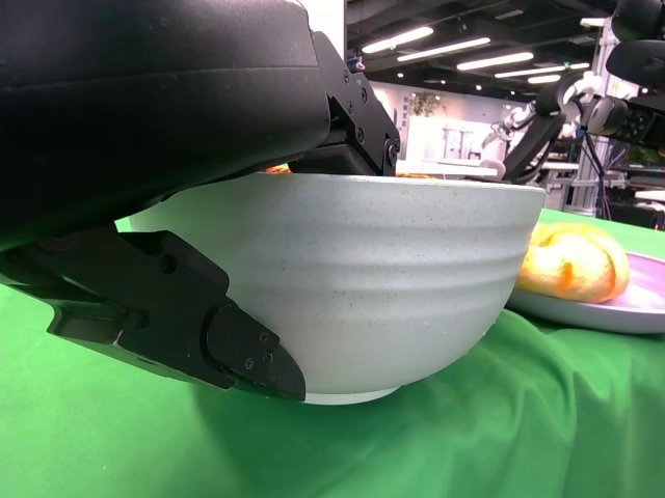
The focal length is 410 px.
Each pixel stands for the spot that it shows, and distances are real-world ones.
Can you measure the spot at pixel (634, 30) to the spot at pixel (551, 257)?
approximately 160 millimetres
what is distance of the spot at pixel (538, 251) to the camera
approximately 288 millimetres
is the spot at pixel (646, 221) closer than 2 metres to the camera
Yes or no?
no
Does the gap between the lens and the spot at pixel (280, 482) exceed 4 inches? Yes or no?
yes
